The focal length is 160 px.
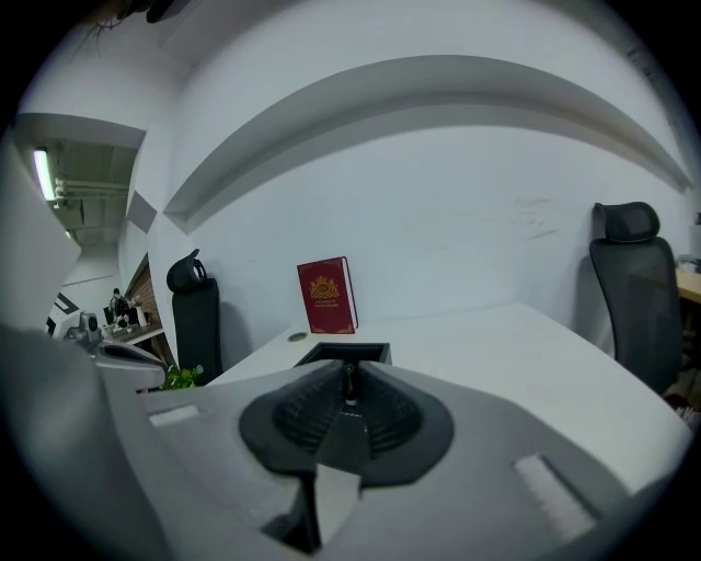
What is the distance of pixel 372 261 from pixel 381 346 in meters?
0.35

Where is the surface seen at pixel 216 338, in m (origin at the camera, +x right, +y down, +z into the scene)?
(-0.522, 0.230, 0.512)

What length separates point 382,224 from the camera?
46.7cm

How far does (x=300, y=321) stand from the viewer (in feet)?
1.96

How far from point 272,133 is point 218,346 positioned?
2.718 feet

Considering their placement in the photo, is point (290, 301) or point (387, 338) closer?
point (387, 338)

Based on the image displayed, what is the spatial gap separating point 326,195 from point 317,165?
0.387 feet

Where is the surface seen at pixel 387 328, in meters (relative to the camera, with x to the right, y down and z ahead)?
(0.101, 0.142, 0.455)

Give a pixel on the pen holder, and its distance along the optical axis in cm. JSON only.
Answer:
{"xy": [323, 351], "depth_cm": 19.1}

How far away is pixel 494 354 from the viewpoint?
0.763 feet

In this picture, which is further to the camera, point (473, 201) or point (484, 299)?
point (484, 299)

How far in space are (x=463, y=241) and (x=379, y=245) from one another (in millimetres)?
246

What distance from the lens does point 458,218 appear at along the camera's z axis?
407mm

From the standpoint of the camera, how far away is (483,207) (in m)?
0.38

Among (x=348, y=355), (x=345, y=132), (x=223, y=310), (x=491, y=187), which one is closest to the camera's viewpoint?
(x=348, y=355)

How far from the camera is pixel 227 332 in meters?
0.76

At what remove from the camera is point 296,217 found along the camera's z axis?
21.08 inches

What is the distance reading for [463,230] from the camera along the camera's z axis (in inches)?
16.05
